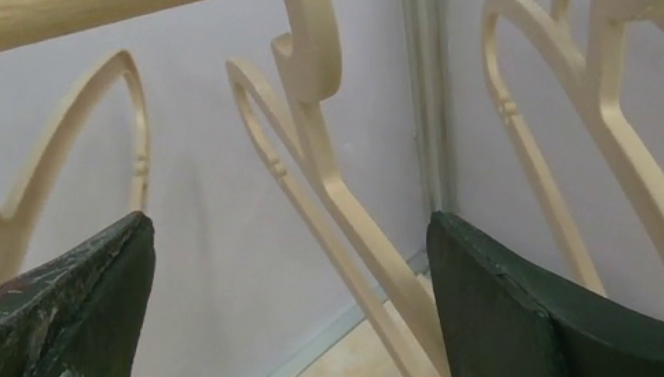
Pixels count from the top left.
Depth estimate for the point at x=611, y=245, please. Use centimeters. Around 59.6 cm.
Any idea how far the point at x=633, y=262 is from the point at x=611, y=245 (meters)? They're about 0.024 m apart.
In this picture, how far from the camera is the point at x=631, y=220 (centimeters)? Its depth is about 55.7 cm.
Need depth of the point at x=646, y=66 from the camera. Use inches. It's about 17.0 in away.
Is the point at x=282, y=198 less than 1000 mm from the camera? yes
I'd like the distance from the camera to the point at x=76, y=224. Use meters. Close to 0.475 m.
